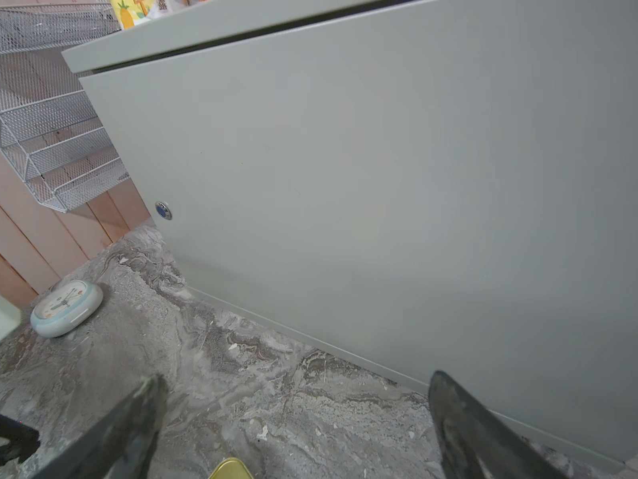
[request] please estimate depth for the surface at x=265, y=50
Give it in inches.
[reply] Roughly 6.6 in.
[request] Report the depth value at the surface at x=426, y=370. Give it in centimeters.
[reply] Its depth is about 28.6 cm.
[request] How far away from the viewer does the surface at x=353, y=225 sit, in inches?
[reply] The surface at x=353, y=225 sits about 8.6 in away.
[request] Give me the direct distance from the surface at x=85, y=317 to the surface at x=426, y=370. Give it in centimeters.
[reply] It's about 53.9 cm.
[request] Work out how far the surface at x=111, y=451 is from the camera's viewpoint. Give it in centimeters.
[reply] 6.2 cm from the camera.
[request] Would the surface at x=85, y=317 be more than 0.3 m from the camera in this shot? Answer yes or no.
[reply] Yes.
